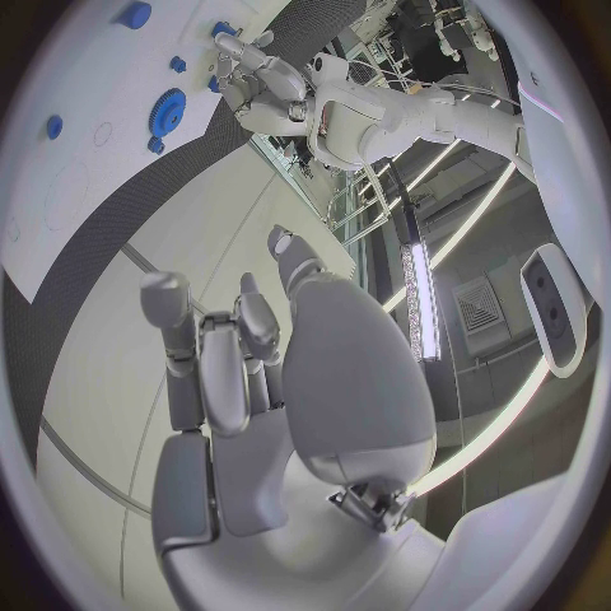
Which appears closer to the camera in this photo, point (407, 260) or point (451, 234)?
point (407, 260)

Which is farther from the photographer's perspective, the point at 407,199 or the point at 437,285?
the point at 437,285

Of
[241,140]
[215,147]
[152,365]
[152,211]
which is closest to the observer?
[152,211]

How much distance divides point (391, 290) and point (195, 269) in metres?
2.69

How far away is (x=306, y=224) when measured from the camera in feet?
4.28

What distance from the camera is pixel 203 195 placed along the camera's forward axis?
3.019 ft

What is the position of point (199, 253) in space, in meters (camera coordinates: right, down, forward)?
(-0.657, -0.269, 0.993)

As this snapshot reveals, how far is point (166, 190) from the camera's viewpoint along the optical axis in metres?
0.28

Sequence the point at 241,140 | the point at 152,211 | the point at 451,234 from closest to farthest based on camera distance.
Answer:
the point at 152,211
the point at 241,140
the point at 451,234

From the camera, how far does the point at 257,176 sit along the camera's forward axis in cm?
113.0

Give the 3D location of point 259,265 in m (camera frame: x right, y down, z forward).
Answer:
(-0.299, -0.234, 1.225)

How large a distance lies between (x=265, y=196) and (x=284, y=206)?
158 mm

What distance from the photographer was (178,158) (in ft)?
0.81

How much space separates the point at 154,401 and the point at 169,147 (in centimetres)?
115.9

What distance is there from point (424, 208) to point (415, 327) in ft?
11.31

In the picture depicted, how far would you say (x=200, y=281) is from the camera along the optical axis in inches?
40.83

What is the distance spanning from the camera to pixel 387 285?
2676 mm

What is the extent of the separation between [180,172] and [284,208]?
3.354 feet

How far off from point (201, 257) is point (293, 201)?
0.75 meters

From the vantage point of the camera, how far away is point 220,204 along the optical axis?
101.8cm

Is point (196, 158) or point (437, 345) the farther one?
point (437, 345)

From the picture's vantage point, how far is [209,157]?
1.231ft

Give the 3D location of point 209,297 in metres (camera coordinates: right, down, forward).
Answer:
(-0.629, -0.046, 1.101)
